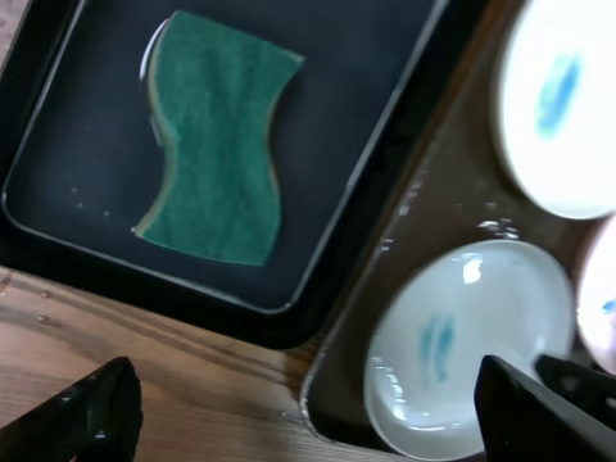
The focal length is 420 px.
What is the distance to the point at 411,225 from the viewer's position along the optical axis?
0.951 ft

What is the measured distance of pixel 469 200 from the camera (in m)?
0.299

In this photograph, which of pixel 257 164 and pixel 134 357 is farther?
pixel 134 357

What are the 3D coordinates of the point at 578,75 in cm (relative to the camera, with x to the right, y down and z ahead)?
(19.4, -11.2, 29.7)

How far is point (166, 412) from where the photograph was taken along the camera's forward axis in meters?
0.274

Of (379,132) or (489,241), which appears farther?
(489,241)

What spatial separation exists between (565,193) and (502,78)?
111mm

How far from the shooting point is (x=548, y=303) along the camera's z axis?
0.349m

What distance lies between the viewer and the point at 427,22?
25.5 cm

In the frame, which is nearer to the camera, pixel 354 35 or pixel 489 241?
pixel 354 35

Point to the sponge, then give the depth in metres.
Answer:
[212, 134], 0.216 metres

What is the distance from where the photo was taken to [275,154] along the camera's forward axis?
0.248 metres

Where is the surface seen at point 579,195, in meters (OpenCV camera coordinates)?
(0.212, -0.028, 0.322)

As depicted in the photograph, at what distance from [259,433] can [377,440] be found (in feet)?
0.323

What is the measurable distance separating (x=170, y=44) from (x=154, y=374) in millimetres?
195

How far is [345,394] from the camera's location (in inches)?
12.26

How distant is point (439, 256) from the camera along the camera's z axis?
0.304 meters

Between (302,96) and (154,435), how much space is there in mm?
239
